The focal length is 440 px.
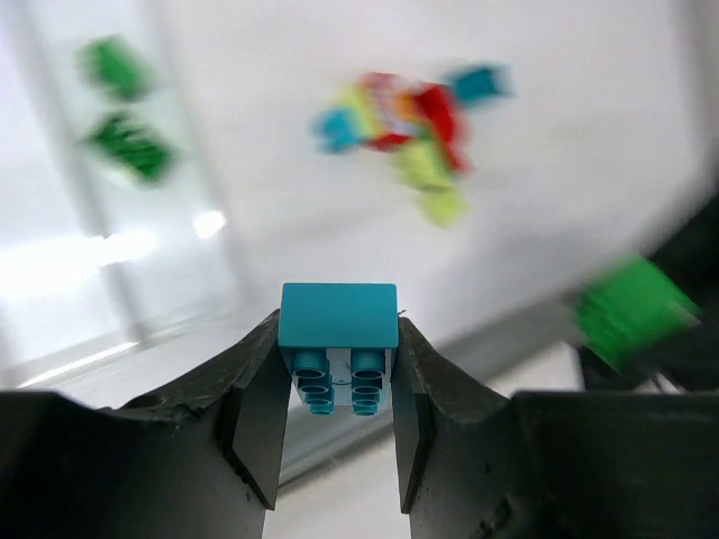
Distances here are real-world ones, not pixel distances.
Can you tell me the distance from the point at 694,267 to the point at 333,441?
310 mm

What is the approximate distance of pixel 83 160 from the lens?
306 millimetres

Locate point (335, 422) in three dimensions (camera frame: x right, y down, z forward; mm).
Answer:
(-22, 137, 406)

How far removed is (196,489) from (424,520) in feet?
0.128

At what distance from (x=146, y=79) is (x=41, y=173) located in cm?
10.0

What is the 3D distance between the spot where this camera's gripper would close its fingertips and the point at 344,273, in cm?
24.9

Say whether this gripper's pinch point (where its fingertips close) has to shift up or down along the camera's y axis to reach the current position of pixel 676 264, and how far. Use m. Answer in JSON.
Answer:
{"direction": "up", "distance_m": 0.021}

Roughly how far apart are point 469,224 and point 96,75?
1.137 feet

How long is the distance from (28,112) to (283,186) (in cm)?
18.0

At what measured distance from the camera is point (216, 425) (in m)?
0.068

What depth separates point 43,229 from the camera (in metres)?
0.296

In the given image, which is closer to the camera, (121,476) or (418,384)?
(121,476)

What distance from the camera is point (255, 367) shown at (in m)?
0.094

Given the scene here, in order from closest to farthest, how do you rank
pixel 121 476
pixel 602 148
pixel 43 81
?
pixel 121 476 → pixel 43 81 → pixel 602 148

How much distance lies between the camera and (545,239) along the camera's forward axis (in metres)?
0.506

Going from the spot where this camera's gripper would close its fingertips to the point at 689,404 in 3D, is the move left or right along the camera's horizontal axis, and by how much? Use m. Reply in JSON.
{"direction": "right", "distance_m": 0.031}

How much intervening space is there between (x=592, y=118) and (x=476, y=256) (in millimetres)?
250

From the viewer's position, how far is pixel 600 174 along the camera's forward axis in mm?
546

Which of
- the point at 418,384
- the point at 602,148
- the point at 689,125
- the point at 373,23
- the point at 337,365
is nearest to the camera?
the point at 418,384

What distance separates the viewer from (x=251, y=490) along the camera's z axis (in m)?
0.088

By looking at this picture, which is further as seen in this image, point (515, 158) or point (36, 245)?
point (515, 158)

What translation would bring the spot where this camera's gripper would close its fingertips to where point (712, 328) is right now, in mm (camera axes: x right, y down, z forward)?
(171, 9, 54)

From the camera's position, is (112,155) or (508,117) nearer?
(112,155)

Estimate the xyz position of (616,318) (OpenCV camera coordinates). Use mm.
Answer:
(127, 22, 216)

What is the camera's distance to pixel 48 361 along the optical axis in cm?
29.9

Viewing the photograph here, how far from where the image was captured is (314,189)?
1.260 ft

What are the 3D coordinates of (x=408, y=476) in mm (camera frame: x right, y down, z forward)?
(10, 42, 90)
